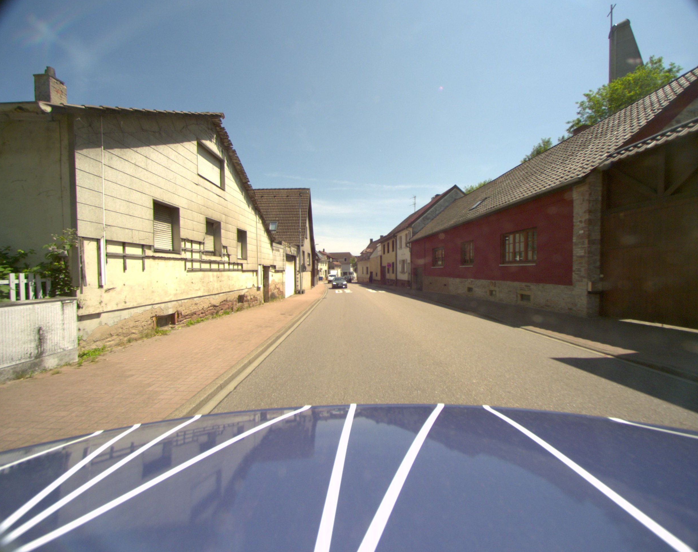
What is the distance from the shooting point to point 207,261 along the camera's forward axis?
330 inches

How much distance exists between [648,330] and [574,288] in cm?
210

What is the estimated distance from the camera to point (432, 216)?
25.5m

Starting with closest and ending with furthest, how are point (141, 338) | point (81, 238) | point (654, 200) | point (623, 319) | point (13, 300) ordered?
1. point (13, 300)
2. point (81, 238)
3. point (141, 338)
4. point (654, 200)
5. point (623, 319)

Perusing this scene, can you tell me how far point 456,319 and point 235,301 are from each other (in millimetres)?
8477

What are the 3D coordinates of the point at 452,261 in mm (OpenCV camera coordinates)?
(6908, -958, 17216)

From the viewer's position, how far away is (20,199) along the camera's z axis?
14.4ft

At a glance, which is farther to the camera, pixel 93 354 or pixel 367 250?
pixel 367 250

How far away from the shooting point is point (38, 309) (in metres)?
4.14

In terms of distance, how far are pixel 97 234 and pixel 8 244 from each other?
116 cm

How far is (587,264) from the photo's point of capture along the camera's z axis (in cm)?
804

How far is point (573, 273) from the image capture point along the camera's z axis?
8.58 meters

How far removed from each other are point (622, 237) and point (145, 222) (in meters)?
12.7

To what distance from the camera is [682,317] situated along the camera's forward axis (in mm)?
6108

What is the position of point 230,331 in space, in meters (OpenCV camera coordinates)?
(-3.33, 1.56, 7.32)

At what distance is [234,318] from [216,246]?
8.65ft

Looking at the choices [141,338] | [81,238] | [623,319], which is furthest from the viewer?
[623,319]

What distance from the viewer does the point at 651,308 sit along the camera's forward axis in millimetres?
6712

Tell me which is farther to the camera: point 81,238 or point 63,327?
point 81,238

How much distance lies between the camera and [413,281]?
2502 cm

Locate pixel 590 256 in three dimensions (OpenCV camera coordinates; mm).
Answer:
(7651, -603, 8023)

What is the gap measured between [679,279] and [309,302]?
13773 mm

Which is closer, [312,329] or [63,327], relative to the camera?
[63,327]
